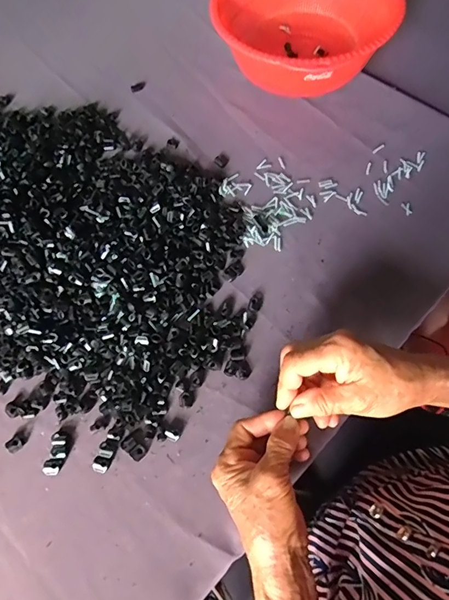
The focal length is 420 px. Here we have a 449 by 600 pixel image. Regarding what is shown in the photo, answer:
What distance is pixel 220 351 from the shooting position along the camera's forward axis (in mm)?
427

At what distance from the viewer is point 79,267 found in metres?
0.447

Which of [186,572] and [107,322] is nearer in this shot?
[186,572]

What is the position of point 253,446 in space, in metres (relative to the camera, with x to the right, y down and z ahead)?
(0.025, 0.124, 0.360)

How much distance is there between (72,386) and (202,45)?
1.714 feet

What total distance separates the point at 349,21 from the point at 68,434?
646mm

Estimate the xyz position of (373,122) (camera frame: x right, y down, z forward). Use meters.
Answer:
(0.194, -0.232, 0.554)

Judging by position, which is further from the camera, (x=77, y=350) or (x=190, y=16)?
(x=190, y=16)

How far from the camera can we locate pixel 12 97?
0.607m

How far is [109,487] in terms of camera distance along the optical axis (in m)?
0.387

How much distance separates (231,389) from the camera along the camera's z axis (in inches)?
16.45

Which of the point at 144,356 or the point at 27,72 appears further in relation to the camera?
the point at 27,72

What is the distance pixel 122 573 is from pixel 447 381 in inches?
12.15

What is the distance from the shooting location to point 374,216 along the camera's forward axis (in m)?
0.499

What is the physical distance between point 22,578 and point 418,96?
2.354 ft

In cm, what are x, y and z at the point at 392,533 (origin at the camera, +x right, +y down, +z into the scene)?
(12.6, 17.5, 31.8)

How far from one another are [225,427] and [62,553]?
176 mm

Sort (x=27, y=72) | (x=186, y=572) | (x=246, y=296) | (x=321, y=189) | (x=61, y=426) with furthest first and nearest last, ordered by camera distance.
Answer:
(x=27, y=72) > (x=321, y=189) > (x=246, y=296) > (x=61, y=426) > (x=186, y=572)

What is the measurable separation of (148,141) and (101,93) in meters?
0.121

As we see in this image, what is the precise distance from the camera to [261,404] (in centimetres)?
41.0

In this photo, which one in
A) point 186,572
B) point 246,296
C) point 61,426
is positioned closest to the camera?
point 186,572

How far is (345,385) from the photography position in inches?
12.94

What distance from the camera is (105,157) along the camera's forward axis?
0.550 m
